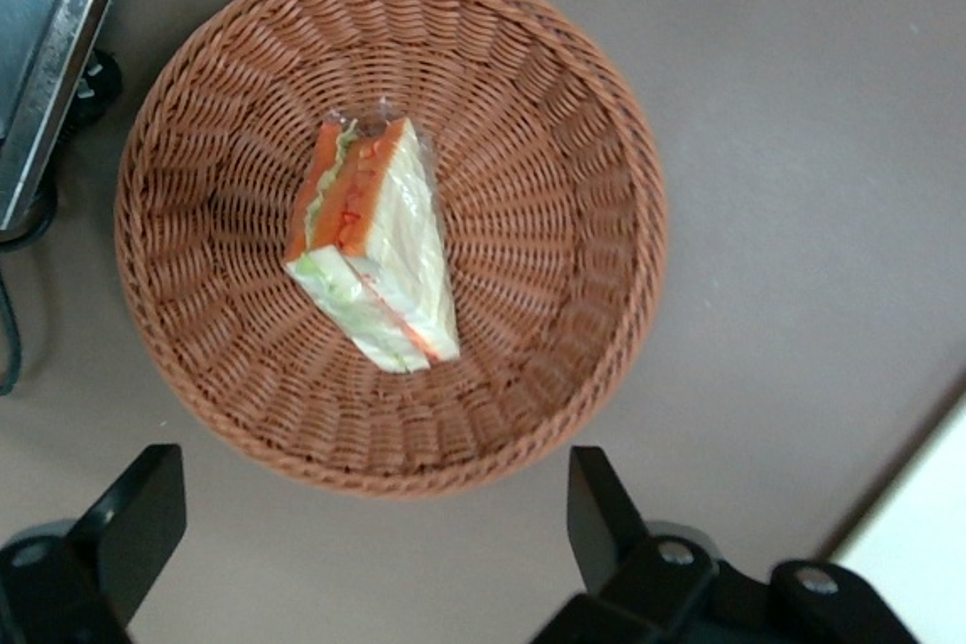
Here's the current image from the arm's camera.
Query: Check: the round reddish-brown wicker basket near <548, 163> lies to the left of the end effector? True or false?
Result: false
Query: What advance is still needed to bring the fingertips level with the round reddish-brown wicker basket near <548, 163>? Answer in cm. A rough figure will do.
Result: 23 centimetres
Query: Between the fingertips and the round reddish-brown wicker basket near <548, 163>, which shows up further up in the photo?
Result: the round reddish-brown wicker basket near <548, 163>
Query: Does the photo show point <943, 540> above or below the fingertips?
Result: below
